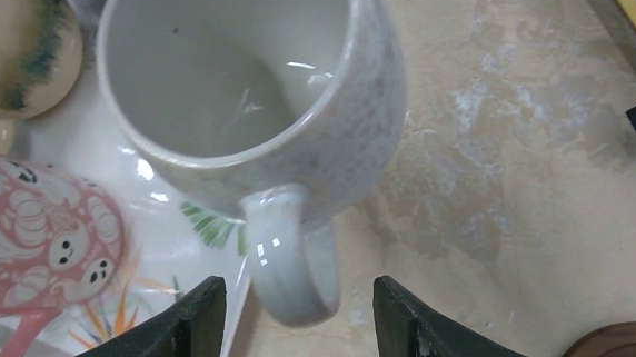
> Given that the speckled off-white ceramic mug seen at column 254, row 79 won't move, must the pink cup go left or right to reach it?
right
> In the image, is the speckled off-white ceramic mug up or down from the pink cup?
up
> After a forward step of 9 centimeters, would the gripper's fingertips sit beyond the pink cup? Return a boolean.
true
